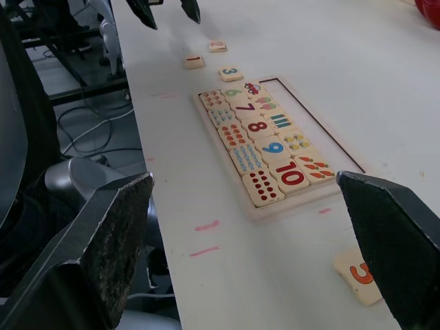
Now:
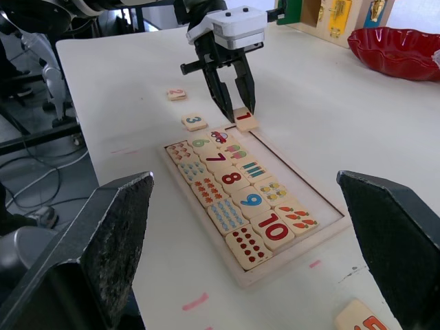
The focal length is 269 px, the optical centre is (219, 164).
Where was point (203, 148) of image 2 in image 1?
[235, 98]
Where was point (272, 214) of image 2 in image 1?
[291, 162]
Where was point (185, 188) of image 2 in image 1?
[212, 132]
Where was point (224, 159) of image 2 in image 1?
[253, 109]
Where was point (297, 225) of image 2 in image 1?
[314, 175]
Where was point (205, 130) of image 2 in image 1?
[239, 82]
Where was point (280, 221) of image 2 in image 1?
[298, 169]
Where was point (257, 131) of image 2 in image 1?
[291, 86]
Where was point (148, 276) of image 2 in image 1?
[169, 200]
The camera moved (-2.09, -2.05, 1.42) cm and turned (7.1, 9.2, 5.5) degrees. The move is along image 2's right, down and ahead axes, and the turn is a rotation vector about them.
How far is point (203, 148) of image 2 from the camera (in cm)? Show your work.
In image 1: (235, 98)
Lens distortion: small
With the camera's turn undone = (235, 98) rotated by (-7.1, -9.2, -5.5) degrees = (187, 133)
Parallax in x = 187 - 203 = -16 px
Pixels from centre = 187 - 219 = -32 px
Depth = (focal length * move right - pixels from centre * move ahead) / parallax = (269 * (-2.09) - (-32) * 1.42) / (-16) = (-562.21 - (-45.44)) / (-16) = -516.77 / (-16) = 32.3 cm
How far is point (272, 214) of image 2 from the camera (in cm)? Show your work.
In image 1: (291, 162)
Lens distortion: small
With the camera's turn undone = (291, 162) rotated by (-7.1, -9.2, -5.5) degrees = (248, 190)
Parallax in x = 248 - 272 = -24 px
Pixels from centre = 248 - 219 = 29 px
Depth = (focal length * move right - pixels from centre * move ahead) / parallax = (269 * (-2.09) - 29 * 1.42) / (-24) = (-562.21 - 41.18) / (-24) = -603.39 / (-24) = 25.1 cm
